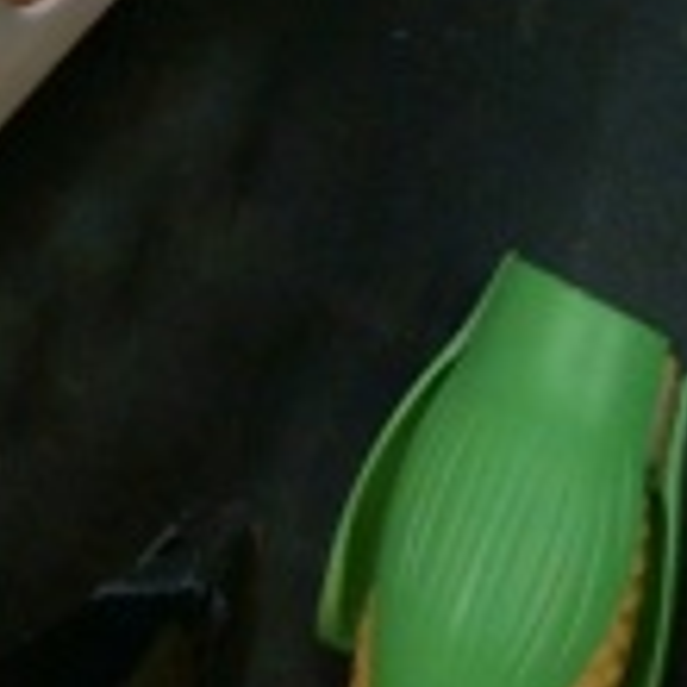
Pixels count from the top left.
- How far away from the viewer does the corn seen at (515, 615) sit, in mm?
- 131 mm
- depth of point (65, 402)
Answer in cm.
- 19.5 cm
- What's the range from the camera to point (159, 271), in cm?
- 19.2 cm
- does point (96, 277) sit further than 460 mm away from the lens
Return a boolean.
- false
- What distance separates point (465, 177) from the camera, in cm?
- 17.9 cm
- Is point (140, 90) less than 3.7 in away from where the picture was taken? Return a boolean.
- false
